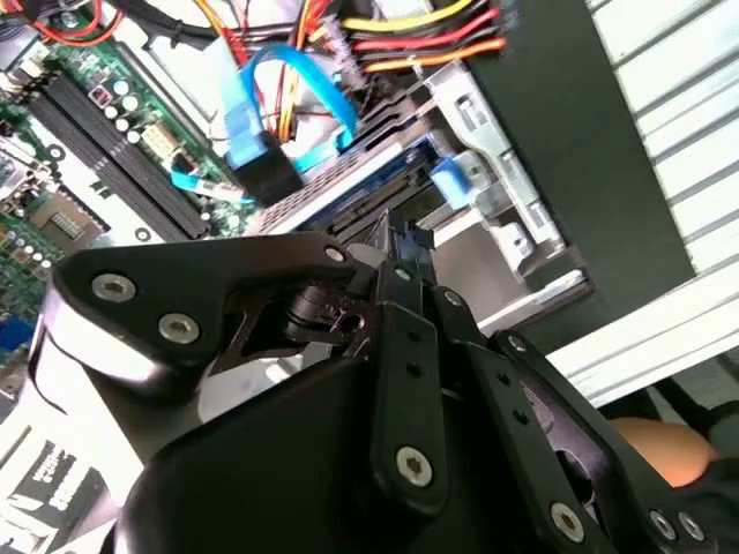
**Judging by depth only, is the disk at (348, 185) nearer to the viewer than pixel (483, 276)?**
yes

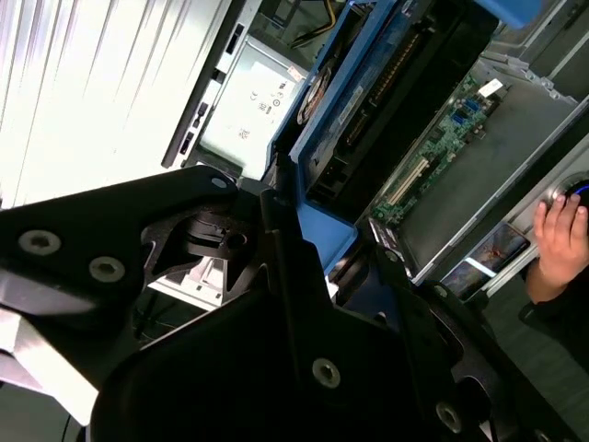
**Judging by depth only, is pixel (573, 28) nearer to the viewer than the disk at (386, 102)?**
no

